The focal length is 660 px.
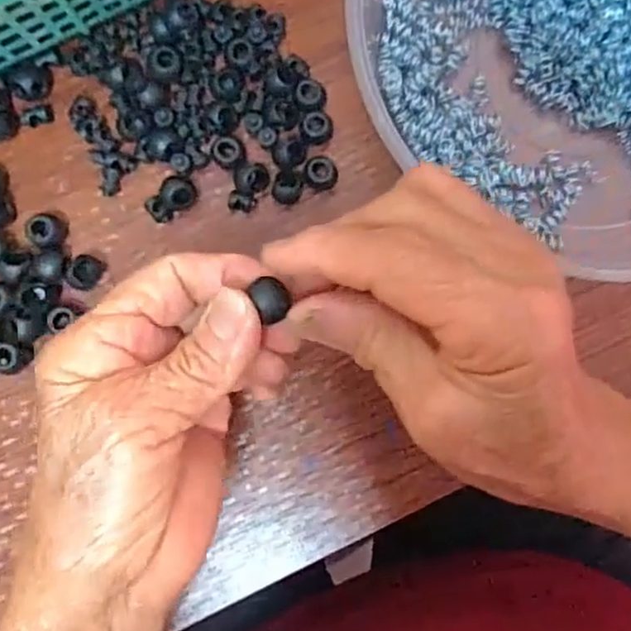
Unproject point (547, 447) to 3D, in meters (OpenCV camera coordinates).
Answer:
(0.068, 0.038, 0.187)

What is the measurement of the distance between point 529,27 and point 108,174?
0.21 meters

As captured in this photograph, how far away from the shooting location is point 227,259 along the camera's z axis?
22.4 centimetres

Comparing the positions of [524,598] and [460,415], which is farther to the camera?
[524,598]

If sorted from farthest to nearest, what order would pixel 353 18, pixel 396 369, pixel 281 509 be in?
pixel 281 509
pixel 353 18
pixel 396 369

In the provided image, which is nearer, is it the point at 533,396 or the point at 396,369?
the point at 533,396

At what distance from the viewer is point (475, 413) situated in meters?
0.18

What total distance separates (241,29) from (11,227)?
138 mm

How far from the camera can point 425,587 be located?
375mm

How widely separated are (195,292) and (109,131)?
125 millimetres

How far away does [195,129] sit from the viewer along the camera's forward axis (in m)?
0.31

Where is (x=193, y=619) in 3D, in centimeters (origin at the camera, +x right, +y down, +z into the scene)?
(-5.1, 13.0, 29.5)

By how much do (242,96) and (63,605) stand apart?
21.8cm

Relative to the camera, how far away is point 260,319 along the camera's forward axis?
211 millimetres

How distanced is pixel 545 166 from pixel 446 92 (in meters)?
0.06

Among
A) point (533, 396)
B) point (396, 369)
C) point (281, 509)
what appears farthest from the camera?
point (281, 509)

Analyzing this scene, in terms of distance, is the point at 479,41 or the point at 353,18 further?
the point at 479,41

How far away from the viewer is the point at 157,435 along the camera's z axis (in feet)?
0.66

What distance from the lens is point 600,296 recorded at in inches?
11.81

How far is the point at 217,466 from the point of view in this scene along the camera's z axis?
0.812ft

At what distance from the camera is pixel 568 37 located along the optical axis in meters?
0.29

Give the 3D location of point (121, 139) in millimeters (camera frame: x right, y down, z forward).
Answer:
(-87, -81, 310)

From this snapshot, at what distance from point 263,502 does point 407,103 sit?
19.4cm
